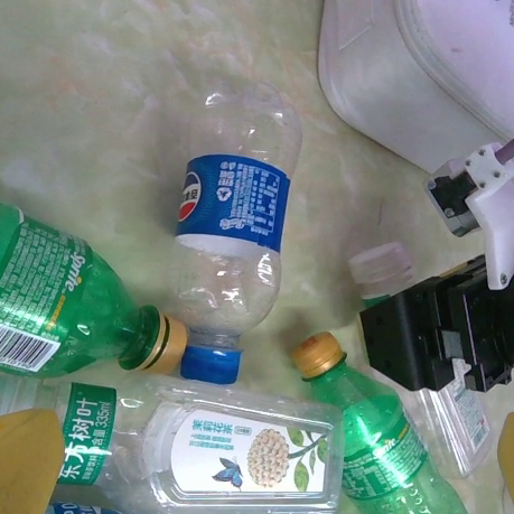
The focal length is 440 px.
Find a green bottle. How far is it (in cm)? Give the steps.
Position in the image: (17, 297)
Edge pixels: (6, 371), (61, 231)
Size in pixels = √((61 - 6)² + (371 - 231)²) = 150 px
Physical size ≈ 5.6 cm
Depth = focal length · physical size / size in pixels = 440 · 5.6 / 150 = 16.4 cm
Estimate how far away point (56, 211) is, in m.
0.217
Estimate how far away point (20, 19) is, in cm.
22.0
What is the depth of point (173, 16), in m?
0.275
